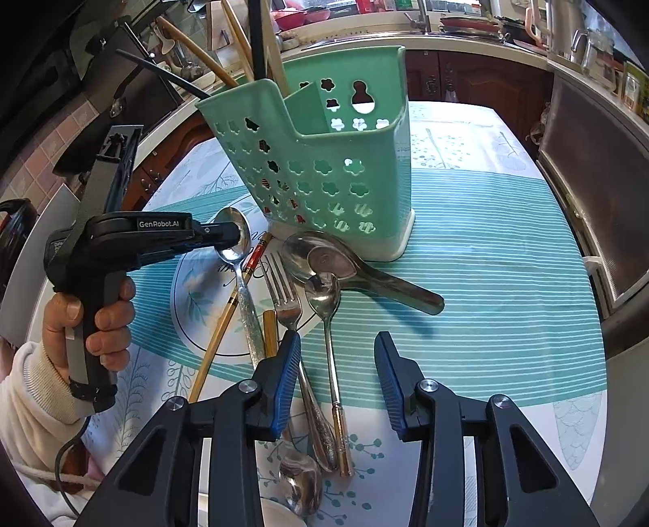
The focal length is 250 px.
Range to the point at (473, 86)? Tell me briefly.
Maybe 19 inches.

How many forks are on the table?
One fork

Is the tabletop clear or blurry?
The tabletop is clear and in focus.

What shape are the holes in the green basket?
Mostly flower-shaped

